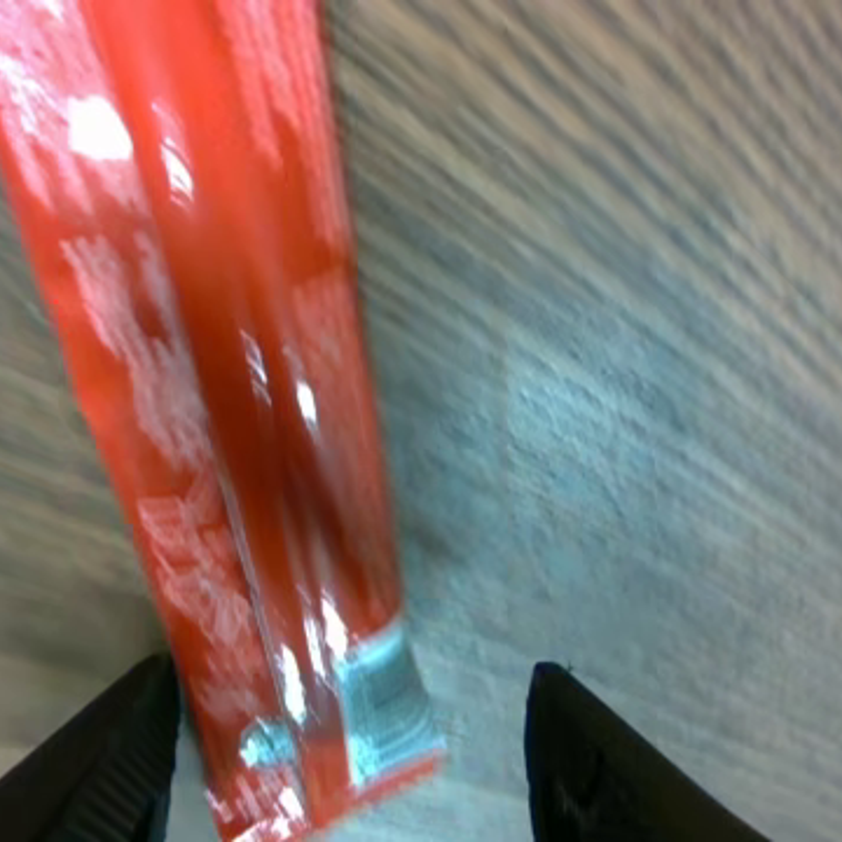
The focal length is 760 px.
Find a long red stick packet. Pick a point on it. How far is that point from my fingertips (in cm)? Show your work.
Where the fingertips would meet: at (349, 697), depth ≈ 9.5 cm
Long red stick packet: at (153, 104), depth ≈ 6.7 cm
Forward = object depth − fingertip depth = 6.7 − 9.5 = -2.8 cm
Right of the fingertips ≈ -1.7 cm
Down from the fingertips ≈ -6.3 cm
Total distance = √(forward² + right² + down²) = √((-2.8)² + (-1.7)² + (-6.3)²) = 7.1 cm
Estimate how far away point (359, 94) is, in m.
0.074
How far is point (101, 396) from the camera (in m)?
0.077
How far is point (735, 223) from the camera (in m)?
0.093
